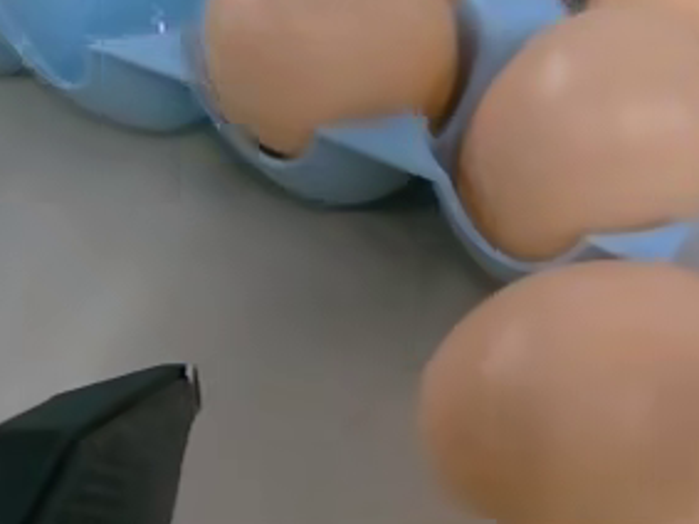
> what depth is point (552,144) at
0.157 meters
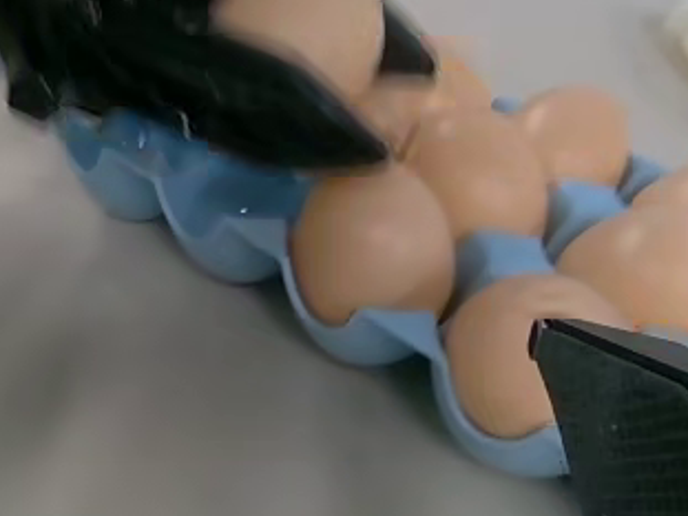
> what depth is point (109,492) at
0.191 meters
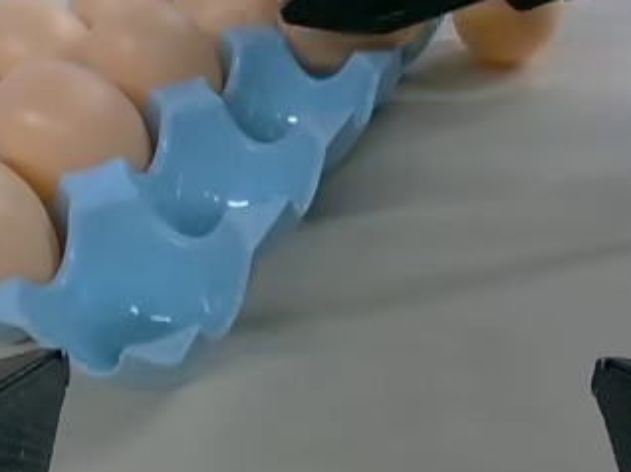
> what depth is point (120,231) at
0.187 meters
